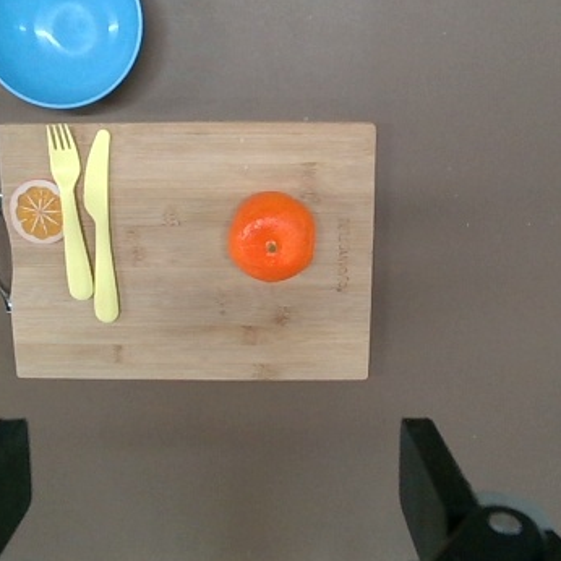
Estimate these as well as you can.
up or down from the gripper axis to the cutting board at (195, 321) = down
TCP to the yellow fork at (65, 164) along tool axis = 0.388 m
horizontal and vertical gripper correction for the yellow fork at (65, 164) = left: 0.156 m / up: 0.055 m
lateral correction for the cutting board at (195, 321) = left
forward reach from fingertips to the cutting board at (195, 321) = 0.405 m
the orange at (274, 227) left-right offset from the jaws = right: 0.024 m
